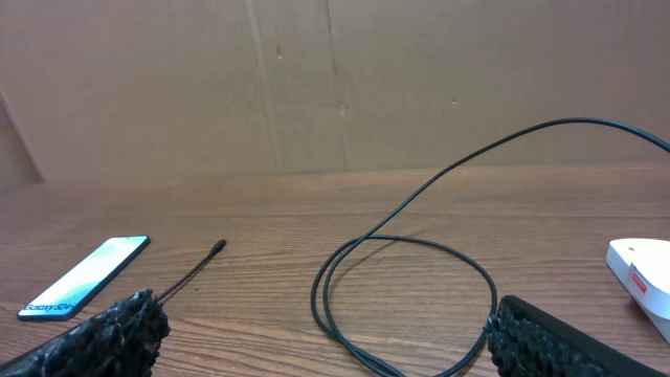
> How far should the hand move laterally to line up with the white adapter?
Right: 24.5 cm
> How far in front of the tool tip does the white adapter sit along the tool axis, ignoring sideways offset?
13.8 cm
